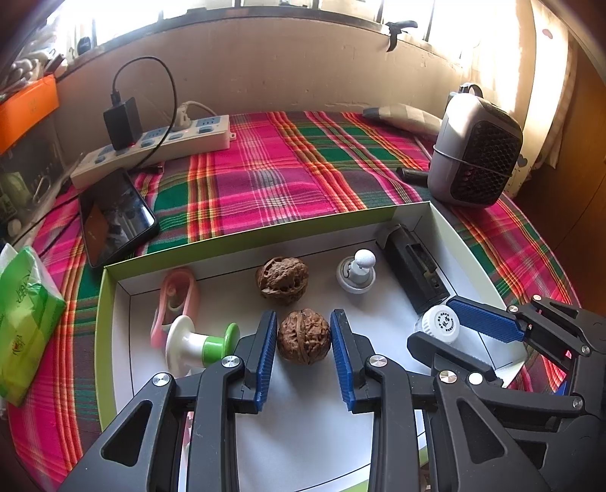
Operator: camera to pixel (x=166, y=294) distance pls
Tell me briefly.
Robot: About 0.12 m from the camera.
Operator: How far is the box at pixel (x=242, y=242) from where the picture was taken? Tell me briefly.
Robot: Somewhere near 0.13 m.
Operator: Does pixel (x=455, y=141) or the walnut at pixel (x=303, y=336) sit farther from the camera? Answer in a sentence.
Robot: Pixel (x=455, y=141) is more distant.
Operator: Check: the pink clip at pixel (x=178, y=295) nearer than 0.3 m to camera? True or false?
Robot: True
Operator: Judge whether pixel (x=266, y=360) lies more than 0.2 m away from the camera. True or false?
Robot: False
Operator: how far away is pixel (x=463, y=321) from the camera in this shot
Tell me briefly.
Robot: Somewhere near 0.12 m.
